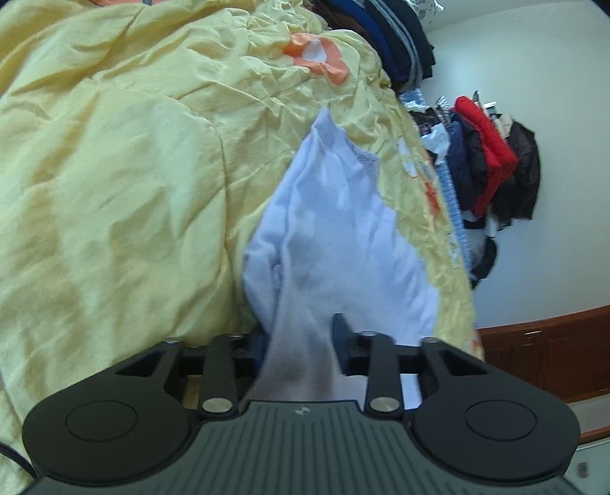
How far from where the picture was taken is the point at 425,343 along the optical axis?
0.291ft

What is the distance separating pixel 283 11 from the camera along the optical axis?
0.253m

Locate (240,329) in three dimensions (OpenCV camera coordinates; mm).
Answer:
(-31, 38, 138)

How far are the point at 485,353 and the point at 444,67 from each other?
97.90 inches

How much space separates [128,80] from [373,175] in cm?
23.9

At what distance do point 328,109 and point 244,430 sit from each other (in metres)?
0.263

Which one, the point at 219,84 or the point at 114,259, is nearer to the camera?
the point at 114,259

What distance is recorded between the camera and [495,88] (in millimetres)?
1606

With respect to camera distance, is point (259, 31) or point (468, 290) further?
point (468, 290)

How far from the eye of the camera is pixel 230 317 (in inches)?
5.17

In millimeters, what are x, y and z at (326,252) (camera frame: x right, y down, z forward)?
(17, -1, 192)

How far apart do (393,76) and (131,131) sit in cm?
47.9

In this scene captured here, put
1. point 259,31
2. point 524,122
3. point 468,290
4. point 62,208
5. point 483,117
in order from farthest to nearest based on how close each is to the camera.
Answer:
point 524,122 > point 483,117 > point 468,290 > point 259,31 > point 62,208

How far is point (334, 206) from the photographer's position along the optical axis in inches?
8.19

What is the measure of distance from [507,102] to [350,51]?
7.348 ft

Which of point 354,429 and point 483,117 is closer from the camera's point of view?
point 354,429

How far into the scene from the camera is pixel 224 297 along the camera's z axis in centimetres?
12.9

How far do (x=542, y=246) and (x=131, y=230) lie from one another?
2440 millimetres

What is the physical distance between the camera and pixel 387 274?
271 mm

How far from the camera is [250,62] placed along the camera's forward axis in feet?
0.551

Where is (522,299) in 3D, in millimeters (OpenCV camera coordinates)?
(1761, 368, 1760)

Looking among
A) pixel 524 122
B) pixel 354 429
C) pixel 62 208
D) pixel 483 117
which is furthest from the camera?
pixel 524 122

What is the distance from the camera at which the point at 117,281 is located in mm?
94
